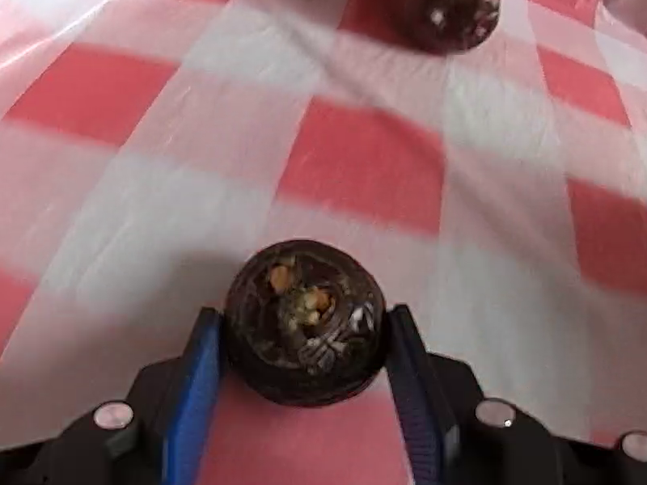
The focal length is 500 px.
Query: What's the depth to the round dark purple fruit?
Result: about 0.105 m
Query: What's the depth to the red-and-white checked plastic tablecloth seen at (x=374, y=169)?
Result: about 0.181 m
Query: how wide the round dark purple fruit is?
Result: about 0.036 m
